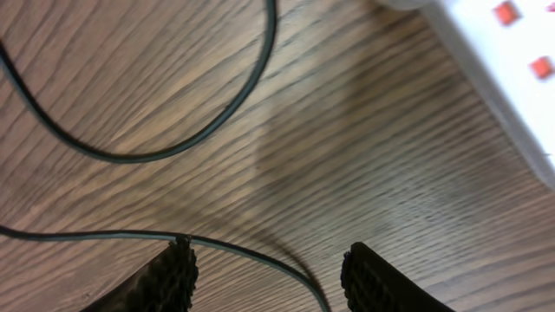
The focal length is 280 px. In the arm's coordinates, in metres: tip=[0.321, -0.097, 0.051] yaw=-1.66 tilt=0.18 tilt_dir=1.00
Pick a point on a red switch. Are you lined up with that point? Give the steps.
Red switch: pixel (509, 17)
Where the gripper would land: (293, 182)
Error right in the image ~ 0.070 m
Error up in the image ~ 0.075 m
Image right, in the arm's axes = (cos(yaw), sin(yaw)) = (cos(-1.66), sin(-1.66)) = (-0.089, -0.996)
Image up, in the arm's axes = (-sin(yaw), cos(yaw)) = (0.996, -0.089)
Move = error right * image right + error up * image up = 0.070 * (-0.089, -0.996) + 0.075 * (0.996, -0.089) = (0.068, -0.076) m
Goal = tip + move = (0.321, -0.097) + (0.068, -0.076) = (0.389, -0.173) m
Length of the move = sqrt(0.068**2 + (-0.076)**2) = 0.102 m
Lined up (within 0.02 m)? 0.102 >= 0.02, so no
